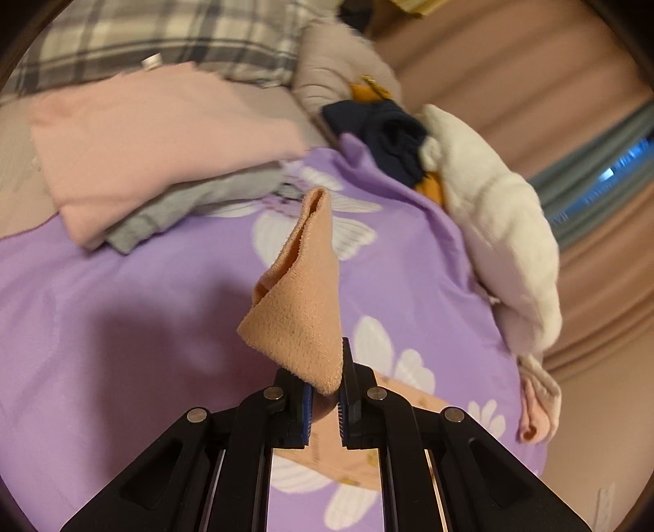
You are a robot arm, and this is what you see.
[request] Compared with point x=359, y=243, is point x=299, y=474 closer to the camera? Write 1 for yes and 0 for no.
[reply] 1
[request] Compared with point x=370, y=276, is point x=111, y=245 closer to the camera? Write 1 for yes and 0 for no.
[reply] 1
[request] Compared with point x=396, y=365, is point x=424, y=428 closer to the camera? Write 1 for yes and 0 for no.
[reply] 1
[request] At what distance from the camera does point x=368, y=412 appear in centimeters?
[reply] roughly 7.4 cm
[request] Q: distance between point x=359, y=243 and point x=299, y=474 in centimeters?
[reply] roughly 27.1 cm
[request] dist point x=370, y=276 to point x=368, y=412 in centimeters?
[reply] roughly 26.1 cm
